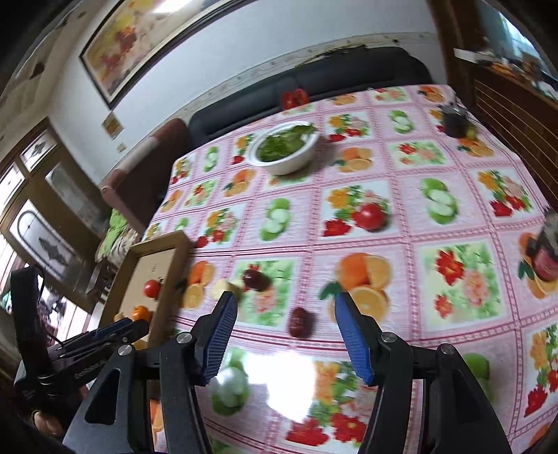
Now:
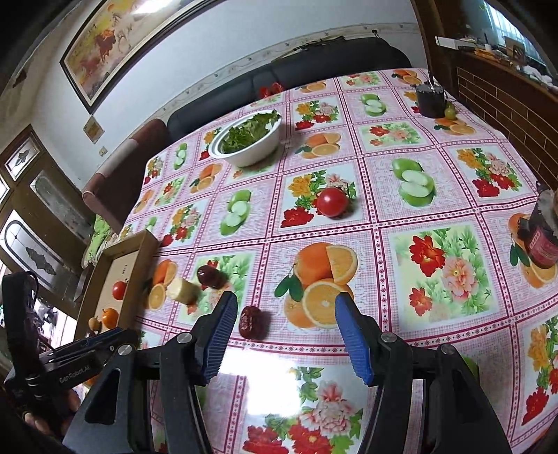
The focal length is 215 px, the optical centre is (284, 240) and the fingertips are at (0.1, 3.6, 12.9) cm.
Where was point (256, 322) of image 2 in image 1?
[304, 322]
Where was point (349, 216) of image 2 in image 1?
[384, 230]
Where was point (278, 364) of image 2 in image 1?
[322, 359]
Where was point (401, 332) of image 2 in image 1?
[427, 331]
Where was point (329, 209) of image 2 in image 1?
[367, 223]
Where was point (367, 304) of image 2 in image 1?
[400, 307]
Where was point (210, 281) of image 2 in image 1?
[256, 283]
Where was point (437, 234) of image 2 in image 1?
[458, 249]
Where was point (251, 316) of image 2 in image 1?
[301, 317]
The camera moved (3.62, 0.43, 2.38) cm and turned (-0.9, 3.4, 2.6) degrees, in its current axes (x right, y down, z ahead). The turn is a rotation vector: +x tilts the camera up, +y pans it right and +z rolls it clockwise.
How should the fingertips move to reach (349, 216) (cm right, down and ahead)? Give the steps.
In image 1: (384, 230)
Lens distortion: too large to triangulate
Depth ≈ 22.9 cm
Right of the camera ≈ 7.2 cm
Down from the camera ≈ -2.6 cm
From the fingertips = (right, down, depth) - fingertips = (7.2, -2.6, 22.9) - (0.1, 3.6, 12.9) = (7.1, -6.2, 10.0) cm
Would closing now pinch that exact spot? no
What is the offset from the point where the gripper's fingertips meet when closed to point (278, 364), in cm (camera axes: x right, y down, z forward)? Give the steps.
In image 1: (322, 359)
Lens distortion: too large to triangulate
Depth ≈ 16.3 cm
Right of the camera ≈ -0.5 cm
Down from the camera ≈ 10.7 cm
From the fingertips = (right, down, depth) - fingertips = (-0.5, 10.7, 16.3) - (0.1, 3.6, 12.9) = (-0.6, 7.1, 3.4) cm
Would closing now pinch that exact spot? no
